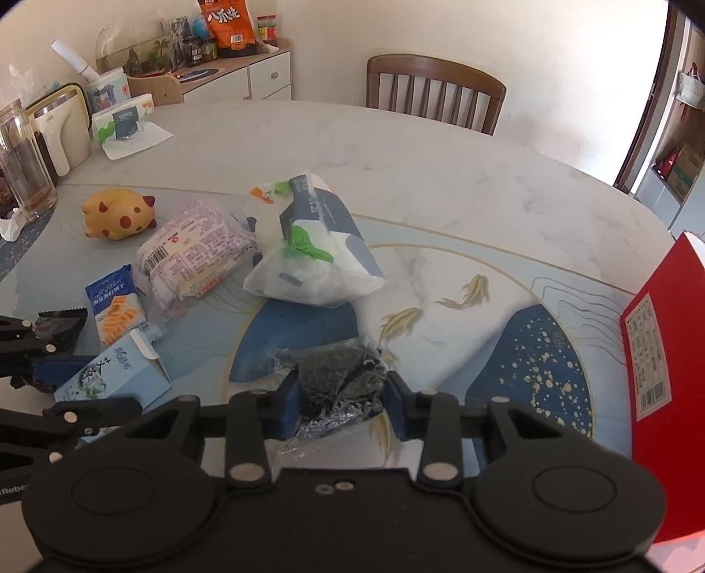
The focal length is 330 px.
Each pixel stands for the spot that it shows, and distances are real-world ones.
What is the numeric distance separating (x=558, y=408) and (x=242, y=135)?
47.1 cm

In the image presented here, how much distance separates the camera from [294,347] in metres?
0.20

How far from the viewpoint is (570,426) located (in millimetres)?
166

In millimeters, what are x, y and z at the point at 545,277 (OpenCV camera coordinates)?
(174, -22, 249)

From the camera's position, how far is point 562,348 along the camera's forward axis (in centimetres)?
20.3

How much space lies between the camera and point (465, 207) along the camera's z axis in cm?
30.3

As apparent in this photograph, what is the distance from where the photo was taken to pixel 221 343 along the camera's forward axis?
198mm

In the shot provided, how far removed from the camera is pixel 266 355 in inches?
7.66

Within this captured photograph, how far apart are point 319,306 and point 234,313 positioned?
0.191ft

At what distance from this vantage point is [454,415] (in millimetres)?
80

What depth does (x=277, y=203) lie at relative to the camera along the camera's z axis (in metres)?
0.23

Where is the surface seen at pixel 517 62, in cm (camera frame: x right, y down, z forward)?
(54.5, -76.7, 73.0)

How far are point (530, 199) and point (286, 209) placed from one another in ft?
0.94

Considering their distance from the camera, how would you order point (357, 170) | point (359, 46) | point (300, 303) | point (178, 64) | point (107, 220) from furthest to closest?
point (359, 46), point (178, 64), point (357, 170), point (107, 220), point (300, 303)

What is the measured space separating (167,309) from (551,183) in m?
0.46

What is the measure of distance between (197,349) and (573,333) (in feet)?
0.90

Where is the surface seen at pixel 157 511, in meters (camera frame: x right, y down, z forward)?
(-0.032, 0.035, 0.040)

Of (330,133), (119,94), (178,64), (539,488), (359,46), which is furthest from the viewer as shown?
(359,46)

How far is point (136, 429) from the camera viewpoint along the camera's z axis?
66mm

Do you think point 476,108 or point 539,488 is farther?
point 476,108

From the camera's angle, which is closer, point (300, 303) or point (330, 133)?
point (300, 303)

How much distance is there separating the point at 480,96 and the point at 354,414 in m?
1.08

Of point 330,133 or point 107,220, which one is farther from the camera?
point 330,133
